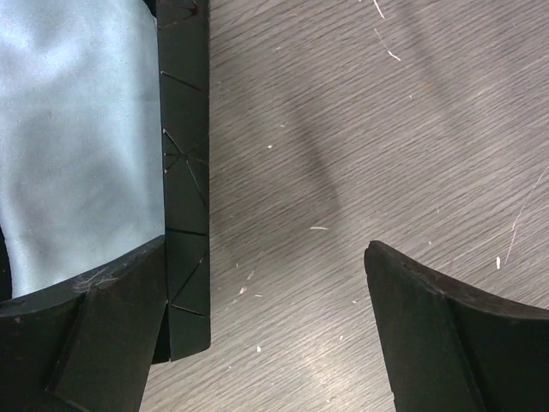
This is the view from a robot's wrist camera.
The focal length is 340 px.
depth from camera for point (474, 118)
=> The depth is 18.4 cm.
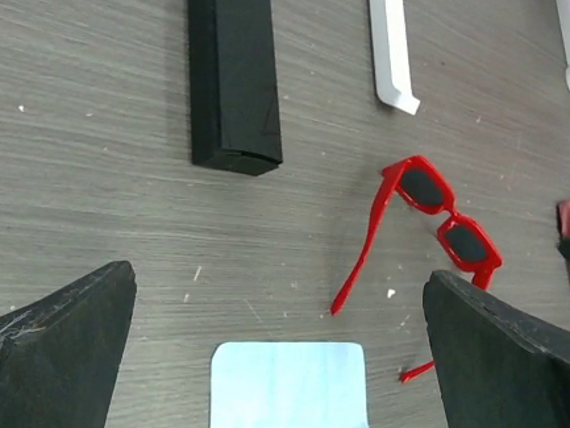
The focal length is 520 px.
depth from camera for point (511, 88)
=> The depth is 66.7 cm.
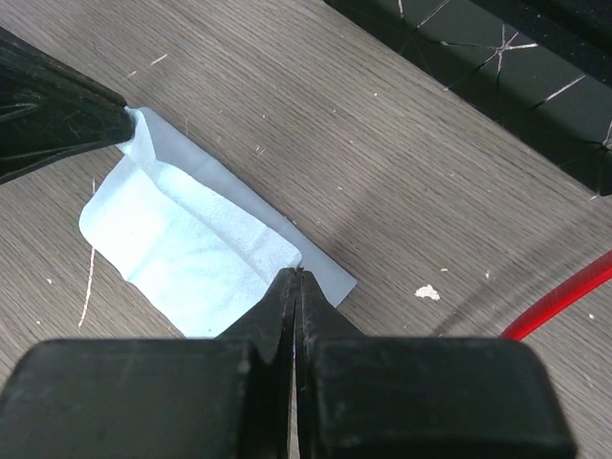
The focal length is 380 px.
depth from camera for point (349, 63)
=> The depth is 18.5 cm.
